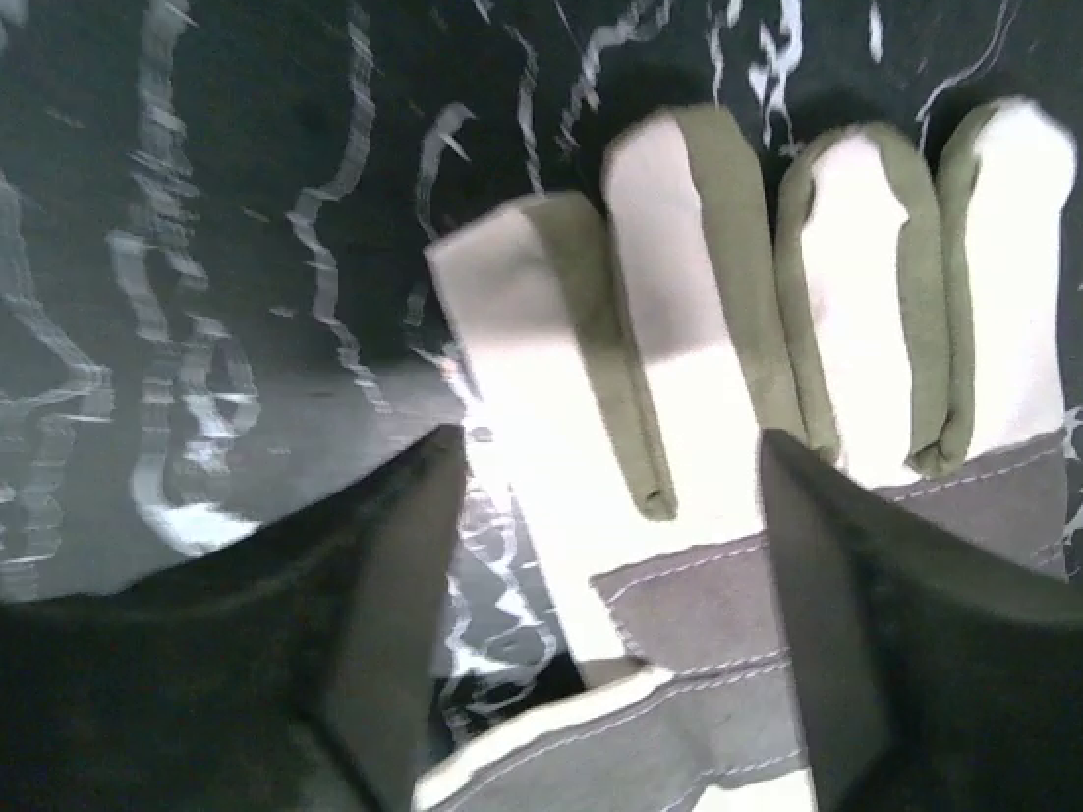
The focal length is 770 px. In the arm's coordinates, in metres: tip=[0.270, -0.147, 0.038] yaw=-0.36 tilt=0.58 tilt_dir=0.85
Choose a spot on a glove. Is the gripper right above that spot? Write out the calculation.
Glove: pixel (635, 341)
Spot straight below the gripper: (588, 400)
Gap right in the picture ≈ 0.010 m
Gap up in the picture ≈ 0.014 m
Picture right, in the arm's axes = (cos(yaw), sin(yaw)) = (cos(-0.36), sin(-0.36)) = (0.936, -0.352)
Picture up, in the arm's axes = (-sin(yaw), cos(yaw)) = (0.352, 0.936)
Move = gap right * picture right + gap up * picture up = 0.010 * (0.936, -0.352) + 0.014 * (0.352, 0.936) = (0.014, 0.010) m
Goal = tip + move = (0.270, -0.147) + (0.014, 0.010) = (0.284, -0.137) m
Length of the move = sqrt(0.014^2 + 0.010^2) = 0.017 m
Lined up (within 0.02 m)? 0.017 < 0.02, so yes
